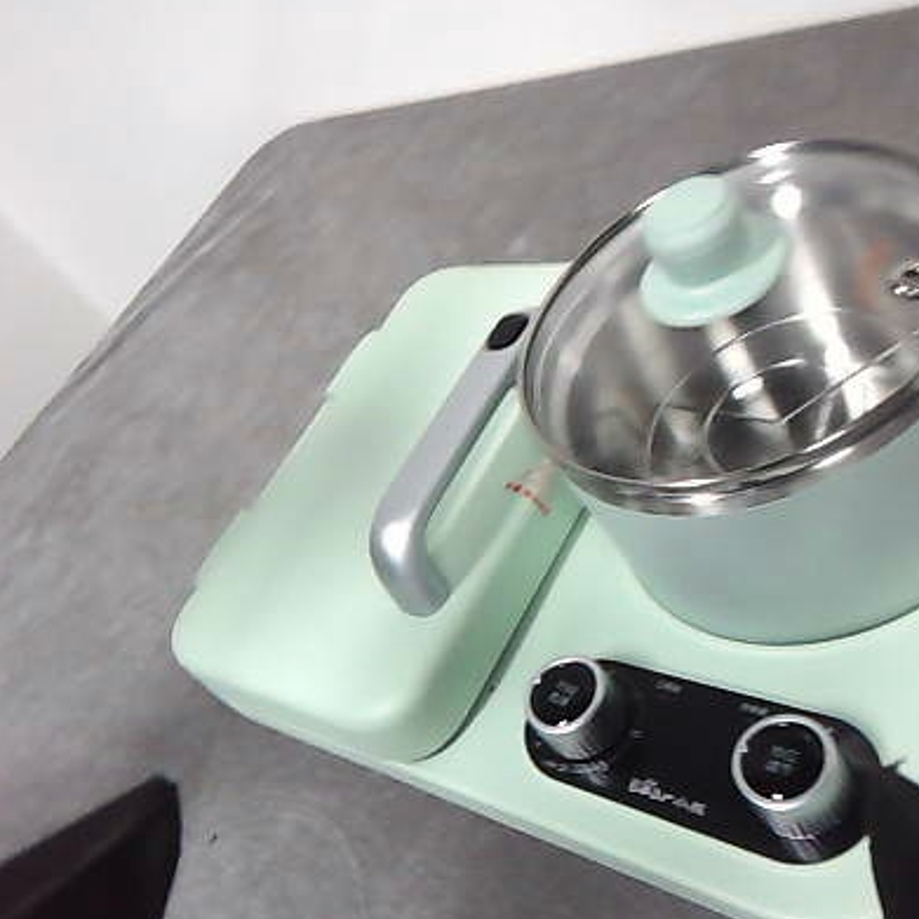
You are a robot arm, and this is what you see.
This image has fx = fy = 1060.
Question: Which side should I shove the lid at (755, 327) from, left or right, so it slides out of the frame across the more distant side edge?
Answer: right

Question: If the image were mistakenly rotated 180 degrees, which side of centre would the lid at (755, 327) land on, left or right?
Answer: left

